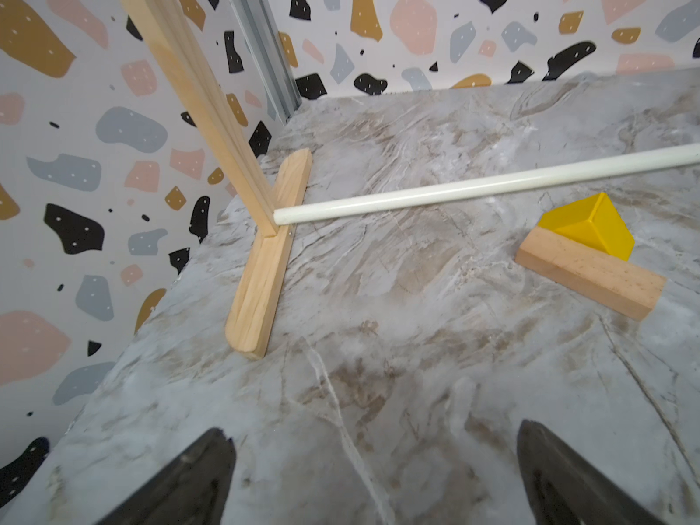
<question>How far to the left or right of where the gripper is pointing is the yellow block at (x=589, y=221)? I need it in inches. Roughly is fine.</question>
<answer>5 in right to line up with the yellow block at (x=589, y=221).</answer>
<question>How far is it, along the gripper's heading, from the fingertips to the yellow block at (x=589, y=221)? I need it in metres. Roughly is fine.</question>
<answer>0.11 m ahead.</answer>
